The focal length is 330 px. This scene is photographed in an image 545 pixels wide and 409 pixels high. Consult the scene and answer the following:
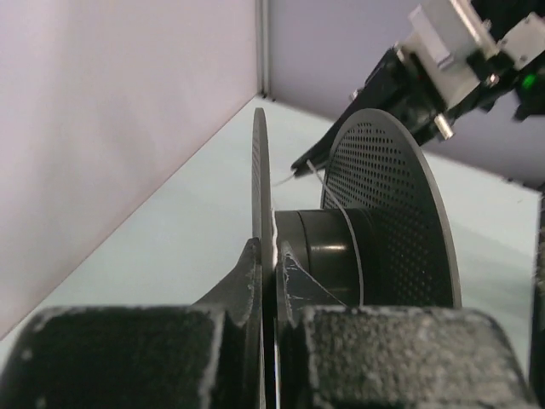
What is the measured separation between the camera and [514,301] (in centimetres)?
54.6

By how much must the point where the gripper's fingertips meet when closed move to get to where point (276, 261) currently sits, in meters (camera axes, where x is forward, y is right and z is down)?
(-0.034, 0.002, 0.001)

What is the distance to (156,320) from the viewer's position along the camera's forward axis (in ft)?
0.110

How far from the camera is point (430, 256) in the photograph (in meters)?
0.136

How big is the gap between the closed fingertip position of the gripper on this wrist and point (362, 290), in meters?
0.062

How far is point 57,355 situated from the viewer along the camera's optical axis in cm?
3.1

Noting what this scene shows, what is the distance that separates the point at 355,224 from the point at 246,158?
57.9cm

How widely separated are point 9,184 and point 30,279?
167mm

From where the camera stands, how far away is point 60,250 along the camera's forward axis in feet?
1.792

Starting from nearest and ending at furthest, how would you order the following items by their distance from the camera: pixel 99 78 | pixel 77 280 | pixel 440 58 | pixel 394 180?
pixel 394 180, pixel 440 58, pixel 99 78, pixel 77 280

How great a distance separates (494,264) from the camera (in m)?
0.588

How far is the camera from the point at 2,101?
39.4 centimetres

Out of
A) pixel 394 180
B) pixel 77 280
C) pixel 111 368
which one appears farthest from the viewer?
pixel 77 280

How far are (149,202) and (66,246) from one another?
0.169m

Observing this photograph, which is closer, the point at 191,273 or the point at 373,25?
the point at 191,273

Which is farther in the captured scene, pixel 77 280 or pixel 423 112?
pixel 77 280

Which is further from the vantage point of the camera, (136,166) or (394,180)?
(136,166)

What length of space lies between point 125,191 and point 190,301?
0.812 feet

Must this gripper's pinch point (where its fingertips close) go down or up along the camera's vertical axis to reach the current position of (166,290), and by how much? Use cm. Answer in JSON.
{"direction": "down", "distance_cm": 12.2}

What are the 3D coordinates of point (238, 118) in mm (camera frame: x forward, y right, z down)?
(846, -93, -227)

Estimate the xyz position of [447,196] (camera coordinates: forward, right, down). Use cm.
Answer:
(68.8, 35.8, -2.2)

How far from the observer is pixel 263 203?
12.2 cm

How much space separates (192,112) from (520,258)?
69.9 cm

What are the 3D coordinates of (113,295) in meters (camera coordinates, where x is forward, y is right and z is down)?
(0.545, -0.267, 0.145)

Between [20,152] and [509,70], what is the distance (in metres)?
0.549

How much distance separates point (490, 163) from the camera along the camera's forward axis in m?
0.773

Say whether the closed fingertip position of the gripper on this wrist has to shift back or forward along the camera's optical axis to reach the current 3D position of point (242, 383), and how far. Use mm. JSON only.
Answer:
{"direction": "back", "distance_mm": 94}
